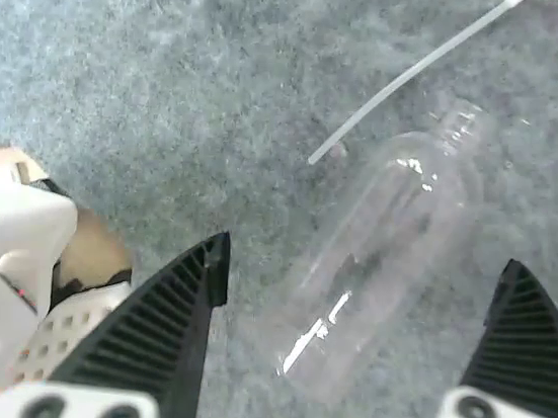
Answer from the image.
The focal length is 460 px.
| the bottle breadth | 0.046 m |
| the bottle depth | 0.183 m |
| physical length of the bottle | 0.136 m |
